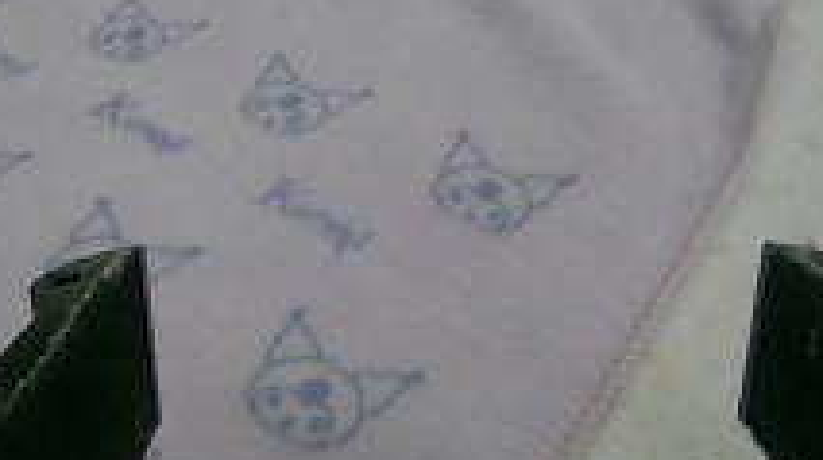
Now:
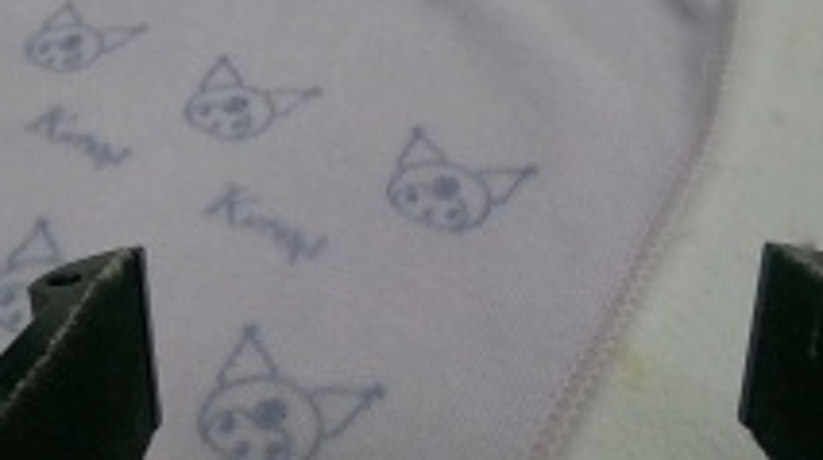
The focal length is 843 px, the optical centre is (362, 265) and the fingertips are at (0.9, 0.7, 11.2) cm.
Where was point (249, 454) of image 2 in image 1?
[293, 427]
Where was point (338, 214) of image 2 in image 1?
[384, 210]
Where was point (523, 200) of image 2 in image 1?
[563, 206]
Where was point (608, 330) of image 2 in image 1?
[639, 332]
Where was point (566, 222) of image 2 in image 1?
[602, 229]
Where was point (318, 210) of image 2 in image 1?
[366, 205]
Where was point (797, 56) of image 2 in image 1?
out of view
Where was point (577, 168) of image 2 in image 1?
[615, 178]
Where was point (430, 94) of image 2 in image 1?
[477, 101]
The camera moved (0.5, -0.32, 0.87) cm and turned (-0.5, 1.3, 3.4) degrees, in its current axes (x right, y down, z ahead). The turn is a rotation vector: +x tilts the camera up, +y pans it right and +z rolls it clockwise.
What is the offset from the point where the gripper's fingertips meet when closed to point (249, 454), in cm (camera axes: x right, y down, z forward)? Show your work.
Match in image 1: (293, 427)
Lens distortion: small
Corrected for the turn = (293, 427) rotated by (0.5, -1.3, -3.4) degrees = (283, 424)
Disparity in x = 283 - 249 = 34 px
Pixels from centre = 283 - 362 = -79 px
Depth = (focal length * move right - pixels from centre * move ahead) / disparity = (843 * 0.5 - (-79) * 0.87) / 34 = (421.5 - (-68.73)) / 34 = 490.23 / 34 = 14.4 cm
Right of the camera = (x - centre x) * depth / focal length = (249 - 362) * 14.4 / 843 = -1.9 cm
Down from the camera = (y - centre y) * depth / focal length = (454 - 265) * 14.4 / 843 = 3.2 cm
Offset = (right, down, depth) - fingertips = (-1.9, 3.2, 14.4) - (0.9, 0.7, 11.2) = (-2.8, 2.5, 3.2) cm
Would the fingertips close on that exact spot? no
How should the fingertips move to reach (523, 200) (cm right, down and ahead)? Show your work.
Match in image 1: (563, 206)
Lens distortion: small
Corrected for the turn = (563, 206) rotated by (0.5, -1.3, -3.4) degrees = (539, 188)
Disparity in x = 539 - 523 = 16 px
Pixels from centre = 539 - 362 = 177 px
Depth = (focal length * move right - pixels from centre * move ahead) / disparity = (843 * 0.5 - 177 * 0.87) / 16 = (421.5 - 153.99) / 16 = 267.51 / 16 = 16.7 cm
Right of the camera = (x - centre x) * depth / focal length = (523 - 362) * 16.7 / 843 = 3.2 cm
Down from the camera = (y - centre y) * depth / focal length = (200 - 265) * 16.7 / 843 = -1.3 cm
Offset = (right, down, depth) - fingertips = (3.2, -1.3, 16.7) - (0.9, 0.7, 11.2) = (2.3, -2.0, 5.5) cm
Would the fingertips close on that exact spot? no
